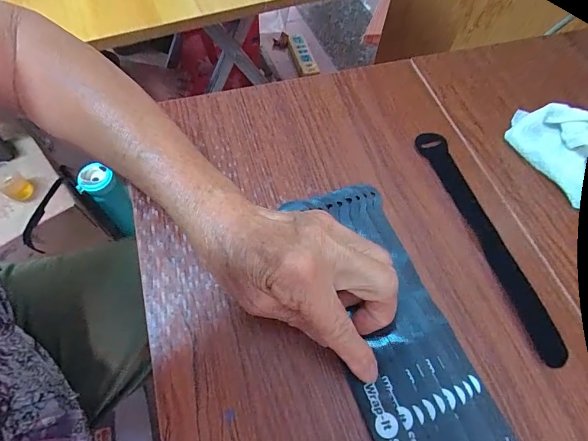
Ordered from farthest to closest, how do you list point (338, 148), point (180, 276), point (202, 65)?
point (202, 65)
point (338, 148)
point (180, 276)

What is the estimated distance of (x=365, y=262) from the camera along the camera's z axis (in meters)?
0.20

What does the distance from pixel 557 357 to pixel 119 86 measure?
0.35 meters

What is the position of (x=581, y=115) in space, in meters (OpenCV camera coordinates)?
(0.254, -0.093, 0.312)

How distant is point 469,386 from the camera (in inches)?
8.64

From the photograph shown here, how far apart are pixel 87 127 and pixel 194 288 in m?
0.13

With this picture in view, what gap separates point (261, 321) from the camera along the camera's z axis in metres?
0.23

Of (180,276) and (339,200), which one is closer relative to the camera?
(180,276)

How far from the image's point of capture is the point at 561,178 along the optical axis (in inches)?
11.84

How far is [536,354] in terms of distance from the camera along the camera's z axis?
0.778ft

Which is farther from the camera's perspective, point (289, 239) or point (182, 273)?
point (182, 273)

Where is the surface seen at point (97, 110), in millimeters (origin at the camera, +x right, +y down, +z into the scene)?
(-128, -72, 230)

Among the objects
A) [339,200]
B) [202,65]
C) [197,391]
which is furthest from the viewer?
[202,65]

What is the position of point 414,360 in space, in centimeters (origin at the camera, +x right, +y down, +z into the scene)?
(7.6, 8.9, 22.3)

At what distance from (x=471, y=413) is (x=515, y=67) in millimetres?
337

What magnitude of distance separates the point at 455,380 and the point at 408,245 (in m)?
0.09

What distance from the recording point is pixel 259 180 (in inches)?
11.41

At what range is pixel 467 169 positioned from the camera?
0.30 m

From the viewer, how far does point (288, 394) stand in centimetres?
21.6

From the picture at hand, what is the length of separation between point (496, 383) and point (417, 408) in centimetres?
5.7

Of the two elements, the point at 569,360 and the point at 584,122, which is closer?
the point at 569,360

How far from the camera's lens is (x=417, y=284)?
248 millimetres

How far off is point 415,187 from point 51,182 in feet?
2.10
